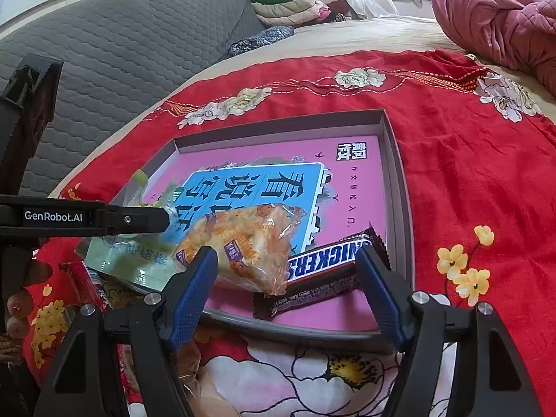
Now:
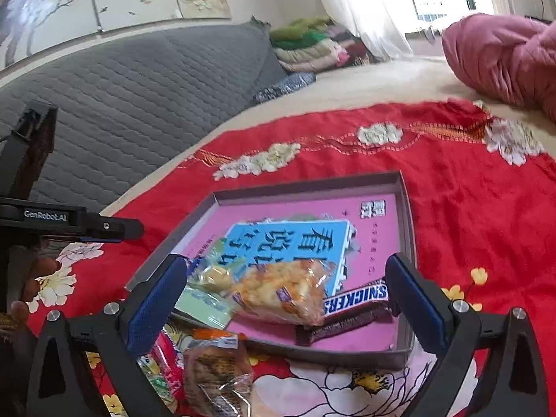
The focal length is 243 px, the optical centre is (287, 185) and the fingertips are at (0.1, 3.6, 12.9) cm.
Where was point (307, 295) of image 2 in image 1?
[264, 251]
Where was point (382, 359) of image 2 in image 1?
[366, 341]
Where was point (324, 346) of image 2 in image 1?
[290, 321]
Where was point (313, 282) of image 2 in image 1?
[273, 234]
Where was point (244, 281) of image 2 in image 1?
[191, 234]
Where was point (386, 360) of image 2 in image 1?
[373, 342]
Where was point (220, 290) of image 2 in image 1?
[168, 247]
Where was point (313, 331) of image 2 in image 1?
[275, 301]
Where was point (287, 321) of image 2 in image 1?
[241, 286]
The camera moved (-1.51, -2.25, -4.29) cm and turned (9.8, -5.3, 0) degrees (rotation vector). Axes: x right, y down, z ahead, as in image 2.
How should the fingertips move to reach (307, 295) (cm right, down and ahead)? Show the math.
Same point in image 1: (264, 251)
Lens distortion: too large to triangulate
Depth ≈ 15.5 cm
Right of the camera ≈ 1.4 cm
Down from the camera ≈ 7.5 cm
From the fingertips = (right, down, depth) − fingertips = (1.4, 7.5, 15.5) − (0.1, 3.6, 12.9) = (1.3, 3.9, 2.6) cm
Would the fingertips close on that exact spot? no
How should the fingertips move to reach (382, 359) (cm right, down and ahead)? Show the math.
Same point in image 1: (366, 341)
Lens distortion: too large to triangulate
Depth ≈ 11.5 cm
Right of the camera ≈ 6.0 cm
Down from the camera ≈ 10.9 cm
From the fingertips = (right, down, depth) − fingertips = (6.0, 10.9, 11.5) − (0.1, 3.6, 12.9) = (5.9, 7.3, -1.4) cm
Would the fingertips close on that exact spot? no
